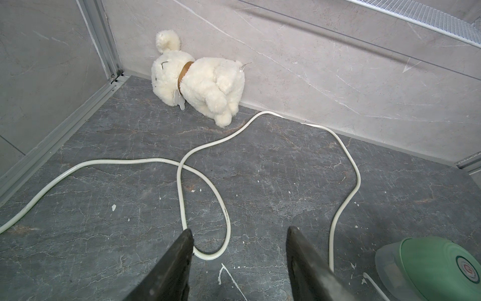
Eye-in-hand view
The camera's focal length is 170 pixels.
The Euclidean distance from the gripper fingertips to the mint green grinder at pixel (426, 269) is 0.330 meters.
